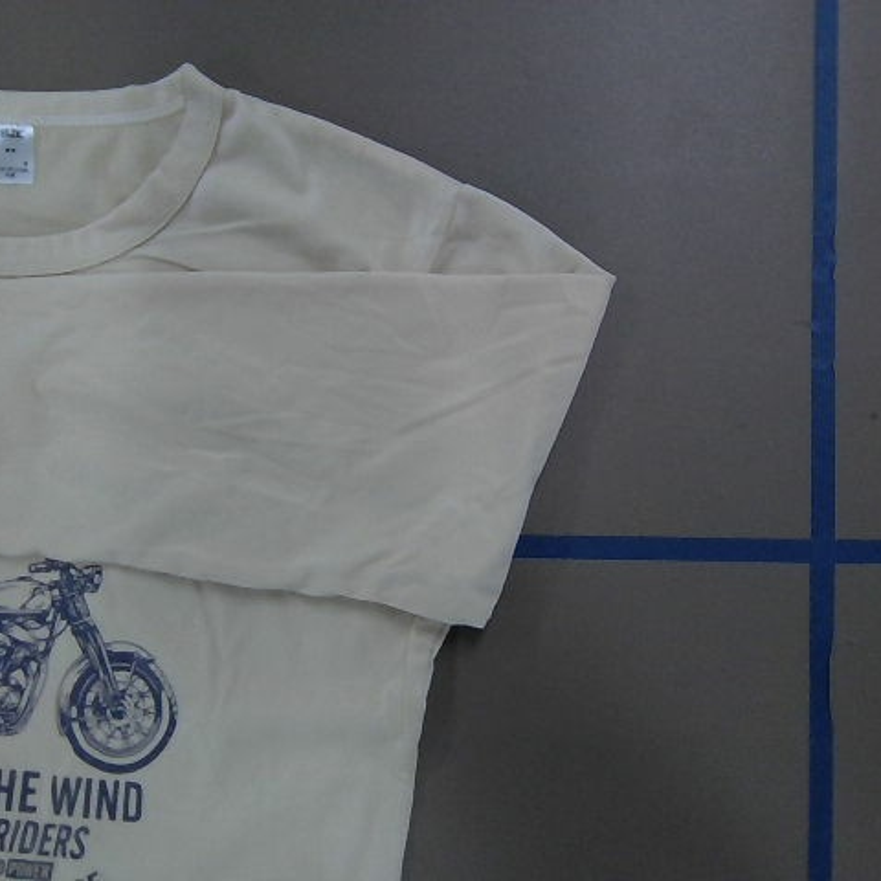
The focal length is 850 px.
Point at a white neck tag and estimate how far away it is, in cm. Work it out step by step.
Position in the image: (11, 138)
Edges: (11, 123), (11, 182)
Apparent size = 182 - 123 = 59 px
Physical size ≈ 2.6 cm
Depth = focal length * physical size / apparent size = 850 * 2.6 / 59 = 37.5 cm
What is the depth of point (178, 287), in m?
0.366
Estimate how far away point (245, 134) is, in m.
0.365
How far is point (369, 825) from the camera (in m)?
0.354
